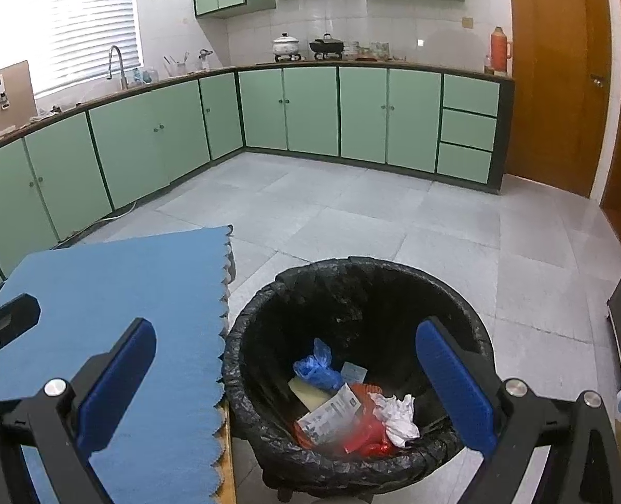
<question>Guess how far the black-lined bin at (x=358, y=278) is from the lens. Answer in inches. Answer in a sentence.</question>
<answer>From where the picture was taken, the black-lined bin at (x=358, y=278) is about 19.6 inches away.</answer>
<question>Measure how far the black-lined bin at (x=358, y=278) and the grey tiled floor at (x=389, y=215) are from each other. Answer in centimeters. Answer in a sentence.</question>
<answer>The straight-line distance between the black-lined bin at (x=358, y=278) and the grey tiled floor at (x=389, y=215) is 121.6 centimeters.</answer>
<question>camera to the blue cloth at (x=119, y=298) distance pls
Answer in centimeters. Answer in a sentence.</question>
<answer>Seen from the camera, the blue cloth at (x=119, y=298) lies at a depth of 45.8 centimeters.</answer>
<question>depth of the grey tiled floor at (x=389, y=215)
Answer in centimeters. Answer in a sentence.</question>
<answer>Along the camera's viewing axis, the grey tiled floor at (x=389, y=215) is 164.2 centimeters out.</answer>
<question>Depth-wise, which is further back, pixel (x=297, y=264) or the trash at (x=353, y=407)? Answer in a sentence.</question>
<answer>As for pixel (x=297, y=264) and the trash at (x=353, y=407), the farther away is pixel (x=297, y=264).</answer>
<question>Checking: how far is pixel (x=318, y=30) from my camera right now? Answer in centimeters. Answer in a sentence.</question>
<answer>Pixel (x=318, y=30) lies at roughly 219.8 centimeters from the camera.</answer>
